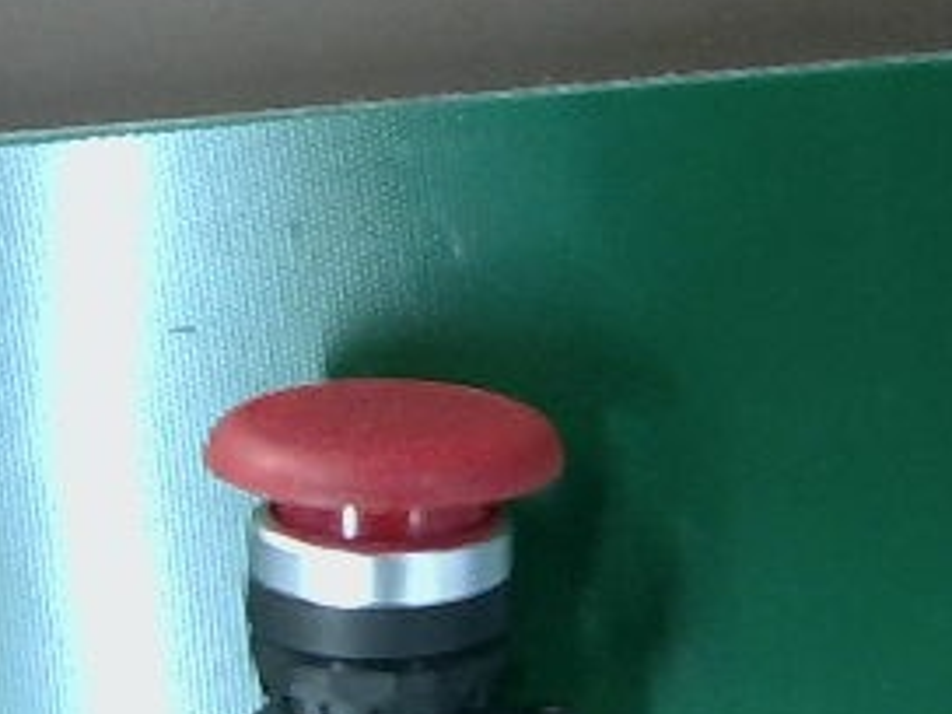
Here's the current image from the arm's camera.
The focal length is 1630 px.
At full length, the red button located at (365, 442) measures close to 4.0 centimetres.
